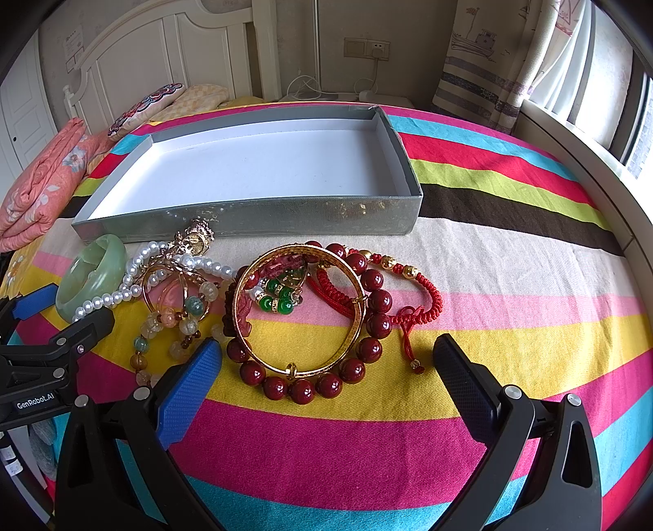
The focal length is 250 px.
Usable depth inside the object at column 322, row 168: 2.7cm
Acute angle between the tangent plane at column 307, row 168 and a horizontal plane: 0°
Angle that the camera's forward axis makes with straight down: 37°
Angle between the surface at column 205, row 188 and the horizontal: 0°
